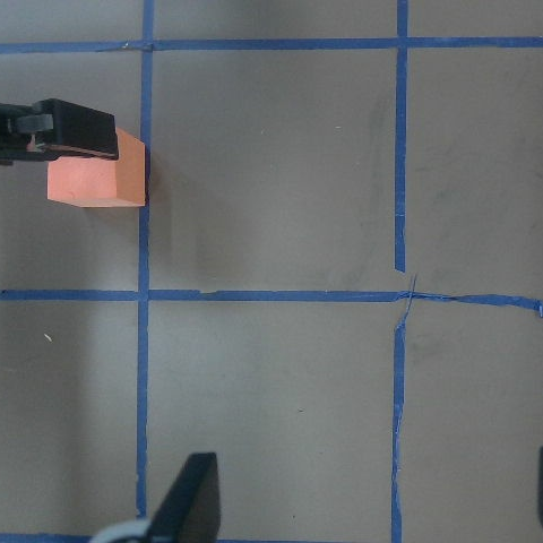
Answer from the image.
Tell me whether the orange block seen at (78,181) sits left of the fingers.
Yes
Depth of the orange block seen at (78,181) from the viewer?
43.5 cm
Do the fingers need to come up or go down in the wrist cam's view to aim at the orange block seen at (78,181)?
Up
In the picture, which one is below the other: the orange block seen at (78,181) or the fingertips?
The fingertips
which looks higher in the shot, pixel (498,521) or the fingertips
The fingertips
